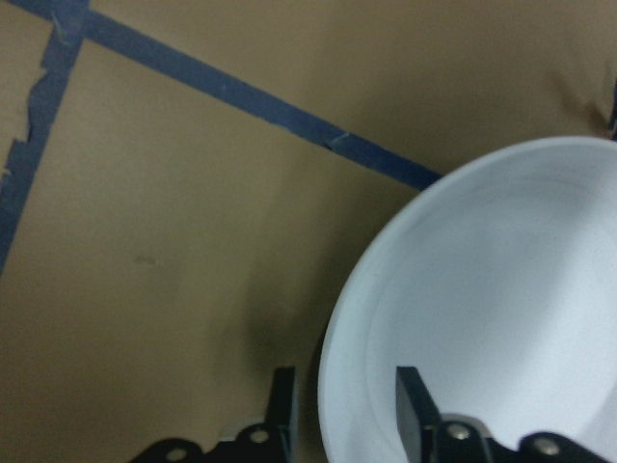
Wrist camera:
1. Is the fingertip distance to the plate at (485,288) shorter than 4 centimetres?
No
